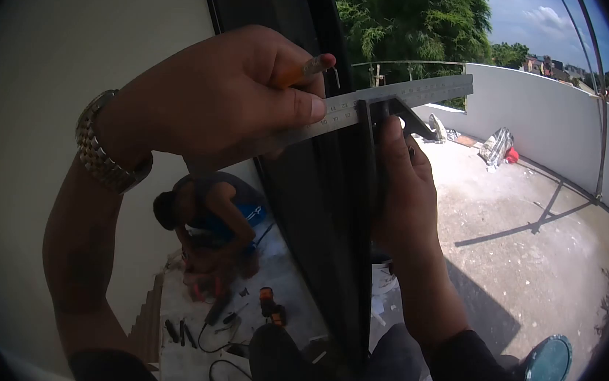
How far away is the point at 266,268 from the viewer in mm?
1367

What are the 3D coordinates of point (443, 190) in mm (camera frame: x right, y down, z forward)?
(1239, 14, 1720)

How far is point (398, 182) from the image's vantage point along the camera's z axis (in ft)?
0.563

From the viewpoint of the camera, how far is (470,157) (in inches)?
80.01

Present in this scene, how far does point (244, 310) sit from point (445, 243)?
1353 millimetres

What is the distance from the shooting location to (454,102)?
3.722 meters

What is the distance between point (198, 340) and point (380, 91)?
1.361 meters

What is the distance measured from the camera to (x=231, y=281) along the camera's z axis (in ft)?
4.089

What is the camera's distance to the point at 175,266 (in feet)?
4.855

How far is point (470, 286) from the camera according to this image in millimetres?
955

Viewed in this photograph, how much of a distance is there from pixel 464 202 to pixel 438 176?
0.421 metres

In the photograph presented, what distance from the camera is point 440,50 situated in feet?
10.464

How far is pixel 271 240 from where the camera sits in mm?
1572

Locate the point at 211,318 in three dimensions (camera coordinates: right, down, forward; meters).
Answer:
(-0.530, 0.749, 1.065)

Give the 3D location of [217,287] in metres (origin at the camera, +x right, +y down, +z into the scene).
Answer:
(-0.520, 0.592, 1.194)

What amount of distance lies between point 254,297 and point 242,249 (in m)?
0.301
